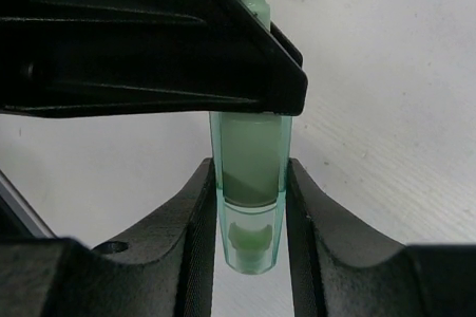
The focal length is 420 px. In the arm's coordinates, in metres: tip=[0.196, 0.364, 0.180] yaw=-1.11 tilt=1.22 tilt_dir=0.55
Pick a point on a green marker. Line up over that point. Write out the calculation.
Green marker: at (248, 217)
Spot straight below the gripper: (252, 162)
Error right in the image ≈ -0.001 m
Error up in the image ≈ -0.020 m
Image right, in the arm's axes = (cos(yaw), sin(yaw)) = (cos(-1.11), sin(-1.11)) = (0.445, -0.896)
Image up, in the arm's axes = (-sin(yaw), cos(yaw)) = (0.896, 0.445)
Move = error right × image right + error up × image up = -0.001 × (0.445, -0.896) + (-0.020) × (0.896, 0.445) = (-0.018, -0.008) m
Goal = tip + move = (0.196, 0.364) + (-0.018, -0.008) = (0.178, 0.356) m
Distance to move = √((-0.018)² + (-0.008)²) = 0.01970 m
Lined up already (within 0.02 m)? 0.01970 < 0.02, so yes
